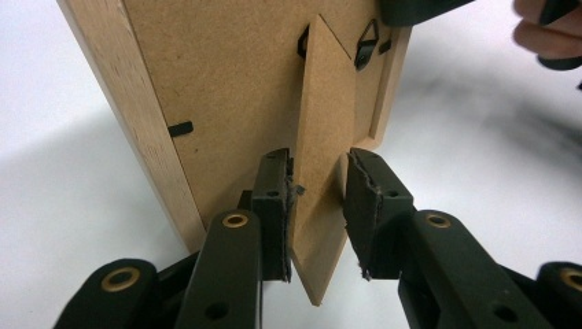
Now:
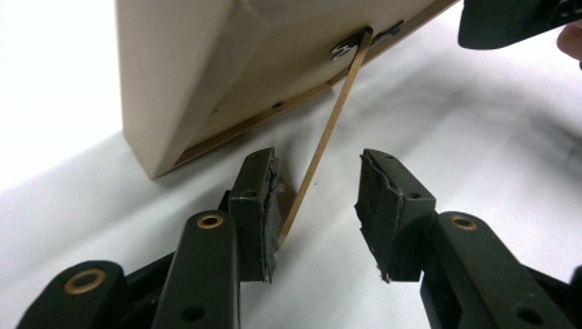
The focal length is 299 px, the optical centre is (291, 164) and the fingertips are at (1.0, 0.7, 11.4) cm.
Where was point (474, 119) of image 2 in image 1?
[458, 109]
